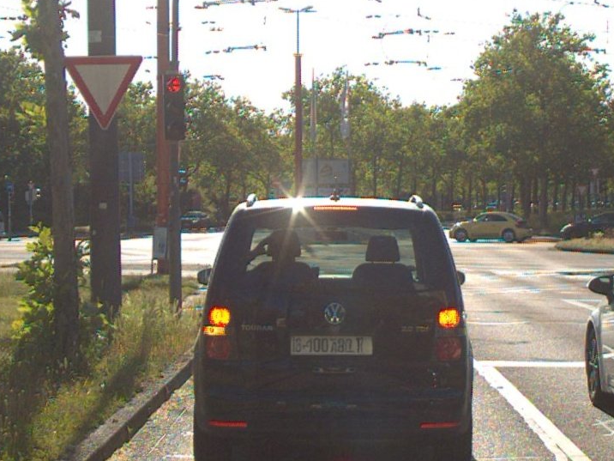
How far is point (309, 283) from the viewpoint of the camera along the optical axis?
31.8 feet

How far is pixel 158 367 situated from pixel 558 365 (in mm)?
4522

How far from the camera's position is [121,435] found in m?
9.15

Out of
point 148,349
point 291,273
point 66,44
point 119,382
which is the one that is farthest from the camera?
point 148,349

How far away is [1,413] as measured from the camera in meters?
9.05

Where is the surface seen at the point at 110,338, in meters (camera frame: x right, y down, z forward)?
(-1.76, 0.92, 12.47)

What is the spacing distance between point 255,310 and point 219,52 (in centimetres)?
2576

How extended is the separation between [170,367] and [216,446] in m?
4.48

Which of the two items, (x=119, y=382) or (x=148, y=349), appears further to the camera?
(x=148, y=349)

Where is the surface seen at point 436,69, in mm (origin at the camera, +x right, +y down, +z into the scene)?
(3612, -4286, 38640)

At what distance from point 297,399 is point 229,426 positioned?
0.43 m

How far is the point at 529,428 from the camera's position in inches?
399

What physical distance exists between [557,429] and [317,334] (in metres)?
2.93

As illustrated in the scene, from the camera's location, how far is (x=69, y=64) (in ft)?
46.0

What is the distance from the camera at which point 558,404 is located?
448 inches

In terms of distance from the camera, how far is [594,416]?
10810 millimetres

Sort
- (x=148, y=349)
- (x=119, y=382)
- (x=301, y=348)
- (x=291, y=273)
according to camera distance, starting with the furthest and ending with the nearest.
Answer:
(x=148, y=349), (x=119, y=382), (x=291, y=273), (x=301, y=348)

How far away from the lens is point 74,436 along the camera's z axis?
8.77 metres

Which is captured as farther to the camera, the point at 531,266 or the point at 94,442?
the point at 531,266

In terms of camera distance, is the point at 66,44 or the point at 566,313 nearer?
the point at 66,44

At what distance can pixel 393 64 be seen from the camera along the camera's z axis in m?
36.7

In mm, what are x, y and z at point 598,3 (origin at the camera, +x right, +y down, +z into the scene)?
(7295, -5417, 34320)

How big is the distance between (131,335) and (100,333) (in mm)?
1043
